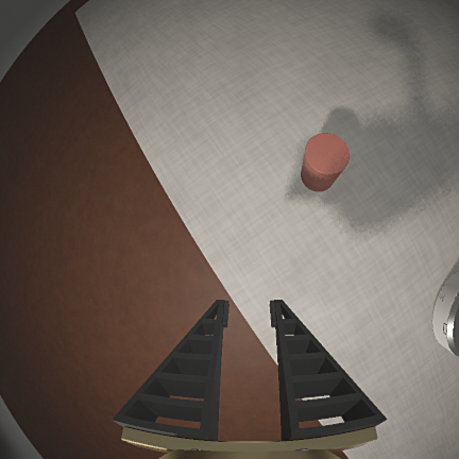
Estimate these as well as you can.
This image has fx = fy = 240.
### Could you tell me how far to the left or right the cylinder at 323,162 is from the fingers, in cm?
4.8 cm right.

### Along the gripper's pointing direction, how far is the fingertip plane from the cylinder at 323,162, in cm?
Around 5.9 cm.

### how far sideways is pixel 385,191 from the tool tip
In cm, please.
12.2 cm right.

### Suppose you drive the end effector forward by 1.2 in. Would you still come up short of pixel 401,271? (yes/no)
Yes.

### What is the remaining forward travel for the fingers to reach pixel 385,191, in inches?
Around 3.6 in.

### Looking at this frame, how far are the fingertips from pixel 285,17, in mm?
Around 327 mm.

